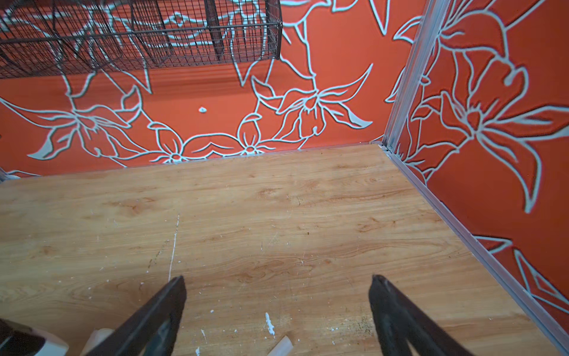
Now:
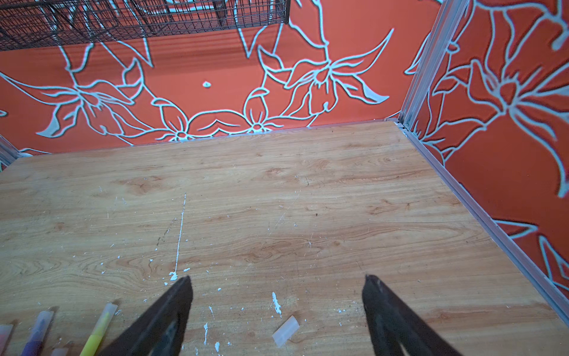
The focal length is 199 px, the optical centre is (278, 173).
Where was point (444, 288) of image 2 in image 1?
[431, 303]
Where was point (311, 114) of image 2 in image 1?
[301, 137]
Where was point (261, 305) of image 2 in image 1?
[254, 326]
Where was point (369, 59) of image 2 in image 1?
[353, 89]
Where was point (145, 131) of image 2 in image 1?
[139, 153]
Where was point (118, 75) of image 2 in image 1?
[117, 100]
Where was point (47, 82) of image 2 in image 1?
[46, 106]
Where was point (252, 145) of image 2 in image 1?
[245, 167]
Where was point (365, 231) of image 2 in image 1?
[355, 248]
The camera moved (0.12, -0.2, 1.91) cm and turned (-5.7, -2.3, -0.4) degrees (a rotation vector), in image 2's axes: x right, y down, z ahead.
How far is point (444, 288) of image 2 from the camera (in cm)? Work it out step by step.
Same point in image 1: (431, 303)
Lens distortion: small, but non-square pixels can throw off triangulation
Estimated depth ≈ 29.5 cm
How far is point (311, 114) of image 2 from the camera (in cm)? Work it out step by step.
Same point in image 1: (301, 137)
Lens distortion: small
Without the rotation = (301, 137) rotated by (5.7, 2.3, 0.4) degrees = (310, 116)
Disparity in y = 116 - 114 = 2 px, too small to triangulate
Estimated depth ≈ 60.6 cm
